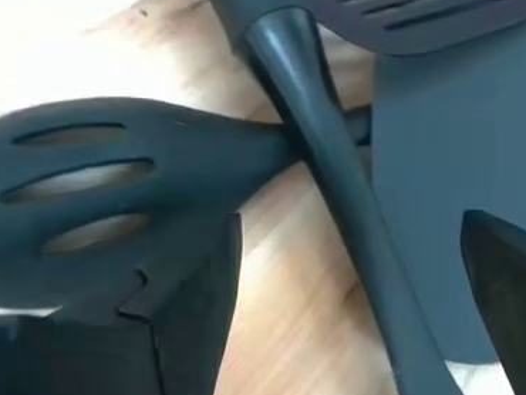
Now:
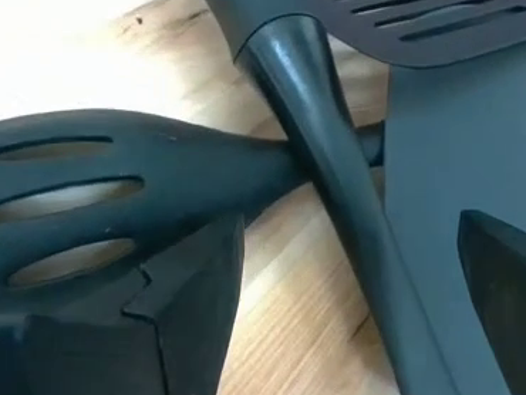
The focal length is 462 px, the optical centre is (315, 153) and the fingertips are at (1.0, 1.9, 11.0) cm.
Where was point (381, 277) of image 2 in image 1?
[371, 254]
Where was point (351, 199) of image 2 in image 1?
[342, 181]
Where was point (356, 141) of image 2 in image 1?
[344, 125]
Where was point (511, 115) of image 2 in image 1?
[489, 99]
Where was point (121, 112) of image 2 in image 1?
[130, 100]
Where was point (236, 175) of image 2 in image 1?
[237, 157]
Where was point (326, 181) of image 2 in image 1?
[318, 164]
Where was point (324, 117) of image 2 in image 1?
[316, 103]
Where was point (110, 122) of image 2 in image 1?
[121, 109]
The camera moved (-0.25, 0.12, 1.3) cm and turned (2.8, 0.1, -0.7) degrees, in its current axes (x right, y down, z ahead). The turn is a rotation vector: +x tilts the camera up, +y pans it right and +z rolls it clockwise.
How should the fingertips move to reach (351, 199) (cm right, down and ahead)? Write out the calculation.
Same point in image 1: (342, 181)
Lens distortion: small, but the shift is too small to rely on once the turn is undone
Depth ≈ 12.2 cm
Right of the camera = (x - centre x) * depth / focal length = (351 - 315) * 12.2 / 462 = 1.0 cm
Down from the camera = (y - centre y) * depth / focal length = (199 - 153) * 12.2 / 462 = 1.2 cm
From the fingertips = (right, down, depth) - fingertips = (1.0, 1.2, 12.2) - (1.0, 1.9, 11.0) = (0.0, -0.7, 1.2) cm
Would closing now pinch that exact spot? maybe
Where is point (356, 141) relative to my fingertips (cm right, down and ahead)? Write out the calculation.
Same point in image 1: (344, 125)
Lens distortion: small, but the shift is too small to rely on once the turn is undone
Depth ≈ 12.8 cm
Right of the camera = (x - centre x) * depth / focal length = (356 - 315) * 12.8 / 462 = 1.1 cm
Down from the camera = (y - centre y) * depth / focal length = (141 - 153) * 12.8 / 462 = -0.3 cm
From the fingertips = (right, down, depth) - fingertips = (1.1, -0.3, 12.8) - (1.0, 1.9, 11.0) = (0.1, -2.2, 1.8) cm
Would closing now pinch that exact spot? no
